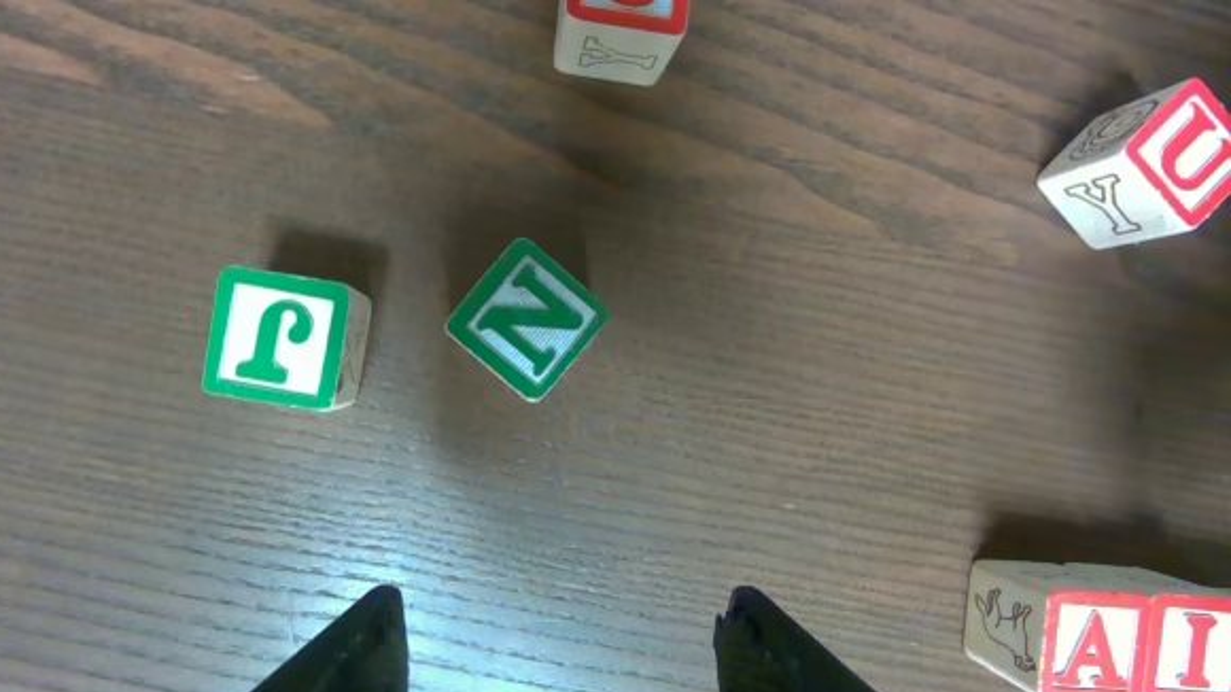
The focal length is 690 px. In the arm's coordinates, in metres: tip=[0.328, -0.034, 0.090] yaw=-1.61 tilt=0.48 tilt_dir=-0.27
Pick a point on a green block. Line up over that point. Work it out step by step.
Green block: at (531, 317)
Spot straight below the gripper: (511, 507)
Offset right in the image ≈ 0.003 m
Offset up in the image ≈ 0.050 m
Image right, in the arm's axes = (cos(yaw), sin(yaw)) = (cos(-1.61), sin(-1.61)) = (-0.039, -0.999)
Image up, in the arm's axes = (-sin(yaw), cos(yaw)) = (0.999, -0.039)
Move = offset right * image right + offset up * image up = 0.003 * (-0.039, -0.999) + 0.050 * (0.999, -0.039) = (0.050, -0.005) m
Goal = tip + move = (0.328, -0.034) + (0.050, -0.005) = (0.378, -0.039) m
Length of the move = sqrt(0.050^2 + (-0.005)^2) = 0.050 m
Lined up before the move (within 0.02 m)? 0.050 >= 0.02, so no
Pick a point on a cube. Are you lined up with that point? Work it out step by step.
Cube: at (620, 35)
Spot straight below the gripper: (511, 507)
Offset right in the image ≈ 0.024 m
Offset up in the image ≈ 0.120 m
Image right, in the arm's axes = (cos(yaw), sin(yaw)) = (cos(-1.61), sin(-1.61)) = (-0.039, -0.999)
Image up, in the arm's axes = (-sin(yaw), cos(yaw)) = (0.999, -0.039)
Move = offset right * image right + offset up * image up = 0.024 * (-0.039, -0.999) + 0.120 * (0.999, -0.039) = (0.119, -0.029) m
Goal = tip + move = (0.328, -0.034) + (0.119, -0.029) = (0.447, -0.063) m
Length of the move = sqrt(0.119^2 + (-0.029)^2) = 0.122 m
Lined up (within 0.02 m)? 0.122 >= 0.02, so no
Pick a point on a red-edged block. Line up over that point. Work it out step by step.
Red-edged block: at (1191, 616)
Spot straight below the gripper: (511, 507)
Offset right in the image ≈ 0.180 m
Offset up in the image ≈ -0.026 m
Image right, in the arm's axes = (cos(yaw), sin(yaw)) = (cos(-1.61), sin(-1.61)) = (-0.039, -0.999)
Image up, in the arm's axes = (-sin(yaw), cos(yaw)) = (0.999, -0.039)
Move = offset right * image right + offset up * image up = 0.180 * (-0.039, -0.999) + (-0.026) * (0.999, -0.039) = (-0.033, -0.179) m
Goal = tip + move = (0.328, -0.034) + (-0.033, -0.179) = (0.295, -0.213) m
Length of the move = sqrt((-0.033)^2 + (-0.179)^2) = 0.182 m
Lined up before the move (within 0.02 m)? 0.182 >= 0.02, so no
